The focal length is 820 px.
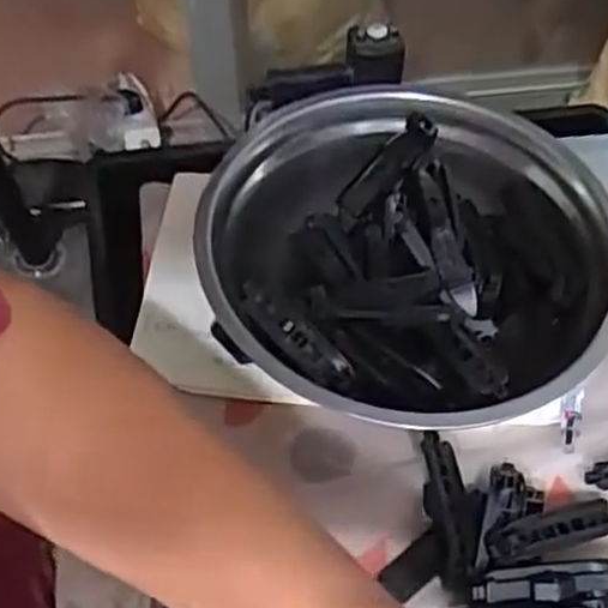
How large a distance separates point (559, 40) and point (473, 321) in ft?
3.337

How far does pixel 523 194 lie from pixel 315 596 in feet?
0.993

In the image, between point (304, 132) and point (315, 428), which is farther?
point (304, 132)

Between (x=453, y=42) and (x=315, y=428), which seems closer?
(x=315, y=428)

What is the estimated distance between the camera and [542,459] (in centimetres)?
39.9

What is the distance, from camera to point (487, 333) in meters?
0.411

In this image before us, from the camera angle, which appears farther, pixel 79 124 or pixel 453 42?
pixel 453 42

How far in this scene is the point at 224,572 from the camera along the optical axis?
233 millimetres

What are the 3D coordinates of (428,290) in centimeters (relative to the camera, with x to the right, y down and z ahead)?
(6.0, -0.4, 39.0)

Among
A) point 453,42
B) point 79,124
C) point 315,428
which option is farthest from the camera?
point 453,42

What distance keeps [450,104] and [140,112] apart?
35.35 inches

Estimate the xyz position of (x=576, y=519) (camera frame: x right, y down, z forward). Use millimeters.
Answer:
(129, 102, 368)

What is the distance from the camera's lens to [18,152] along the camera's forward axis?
132.8 cm

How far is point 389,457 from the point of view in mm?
404

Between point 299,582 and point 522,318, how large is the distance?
0.241 m

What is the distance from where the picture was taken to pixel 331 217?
469mm

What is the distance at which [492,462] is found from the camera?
38.9 cm

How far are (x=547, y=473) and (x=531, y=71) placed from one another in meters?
1.024

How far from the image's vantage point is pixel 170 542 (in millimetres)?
247

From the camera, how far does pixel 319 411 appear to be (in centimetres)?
41.9

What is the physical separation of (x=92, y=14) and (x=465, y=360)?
1.260m

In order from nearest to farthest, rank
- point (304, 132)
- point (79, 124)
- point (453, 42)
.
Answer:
point (304, 132), point (79, 124), point (453, 42)

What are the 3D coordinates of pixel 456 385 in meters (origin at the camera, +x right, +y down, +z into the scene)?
(0.071, 0.039, 0.377)
